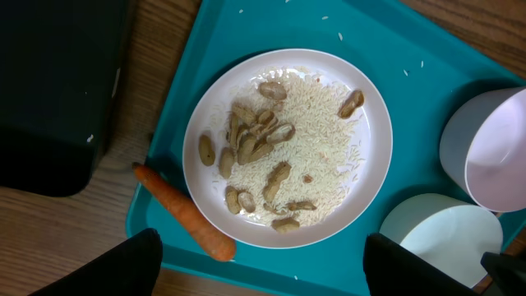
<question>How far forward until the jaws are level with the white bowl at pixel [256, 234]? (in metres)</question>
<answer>0.127 m</answer>
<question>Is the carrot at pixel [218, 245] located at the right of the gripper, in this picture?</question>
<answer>No</answer>
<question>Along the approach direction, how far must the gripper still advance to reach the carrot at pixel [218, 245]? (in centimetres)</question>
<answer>11.0 cm</answer>
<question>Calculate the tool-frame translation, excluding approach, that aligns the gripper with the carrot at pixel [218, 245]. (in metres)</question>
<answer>Left by 0.041 m, then down by 0.115 m</answer>
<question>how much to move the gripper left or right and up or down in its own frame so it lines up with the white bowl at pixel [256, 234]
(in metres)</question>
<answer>Left by 0.006 m, then down by 0.119 m</answer>
